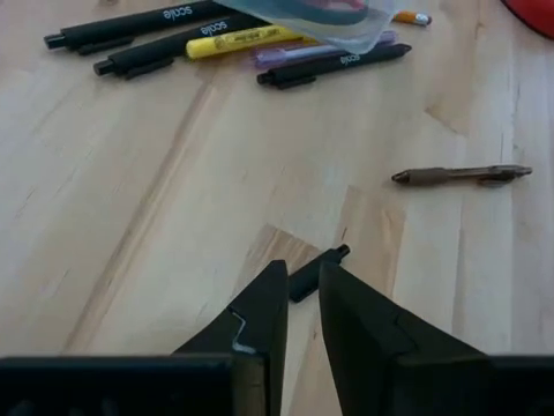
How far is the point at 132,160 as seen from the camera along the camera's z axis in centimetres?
18.5

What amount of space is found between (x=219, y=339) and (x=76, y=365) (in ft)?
0.10

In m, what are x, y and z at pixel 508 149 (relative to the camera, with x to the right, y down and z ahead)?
(0.192, -0.048, 0.313)

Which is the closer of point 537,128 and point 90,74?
point 90,74

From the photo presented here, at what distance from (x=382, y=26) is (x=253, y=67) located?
0.12m

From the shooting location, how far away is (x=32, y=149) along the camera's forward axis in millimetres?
168

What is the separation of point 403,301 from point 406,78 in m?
0.17

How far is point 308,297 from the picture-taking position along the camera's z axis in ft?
0.64

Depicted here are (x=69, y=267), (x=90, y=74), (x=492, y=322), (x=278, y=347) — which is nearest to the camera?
(x=278, y=347)

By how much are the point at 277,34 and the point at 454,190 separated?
0.16 metres

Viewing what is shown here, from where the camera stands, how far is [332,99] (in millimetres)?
254

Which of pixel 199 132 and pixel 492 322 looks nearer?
pixel 199 132

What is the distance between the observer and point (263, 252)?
19.4cm

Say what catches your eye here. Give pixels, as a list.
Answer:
- dark pen (315,269)

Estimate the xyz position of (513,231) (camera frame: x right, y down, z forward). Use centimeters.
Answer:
(17.4, 1.8, 27.7)

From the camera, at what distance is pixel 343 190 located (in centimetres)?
22.9

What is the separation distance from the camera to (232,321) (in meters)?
0.07

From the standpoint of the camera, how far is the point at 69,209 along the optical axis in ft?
0.54
